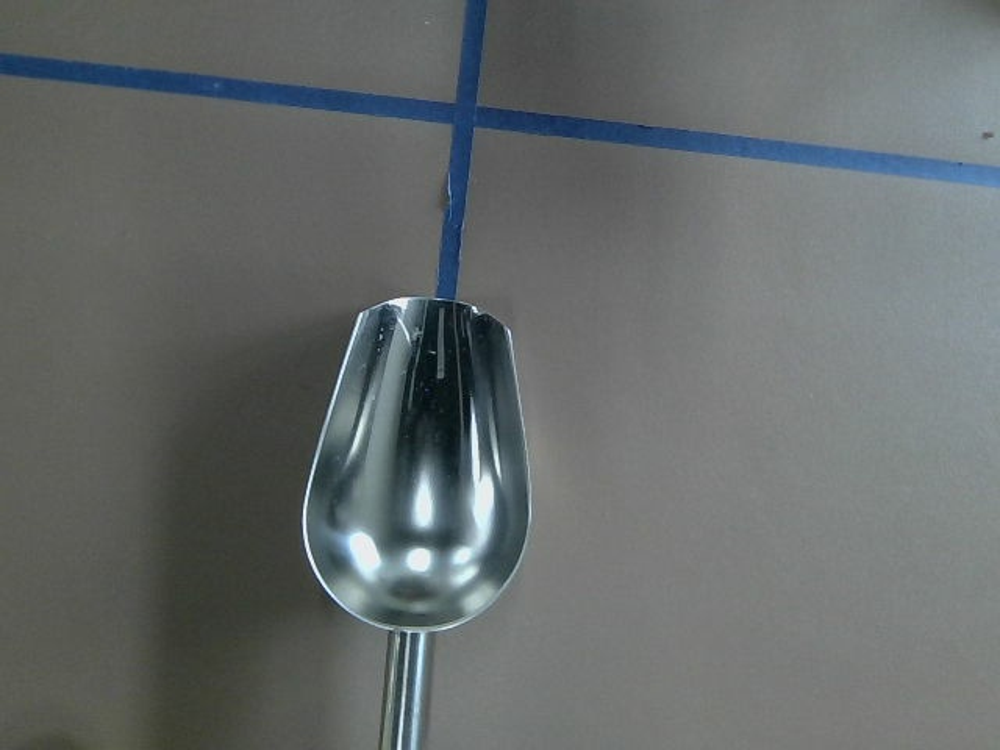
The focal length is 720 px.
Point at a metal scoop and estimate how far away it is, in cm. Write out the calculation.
Position in the image: (417, 496)
Opposite edges: (306, 499), (522, 550)
Size in pixels = √((522 − 306)² + (550 − 499)²) = 222 px
Physical size ≈ 9.7 cm
Distance = focal length × physical size ÷ size in pixels = 720 × 9.7 ÷ 222 = 31.5 cm
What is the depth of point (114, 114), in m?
0.341
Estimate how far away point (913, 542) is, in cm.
36.1
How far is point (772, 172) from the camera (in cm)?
35.4
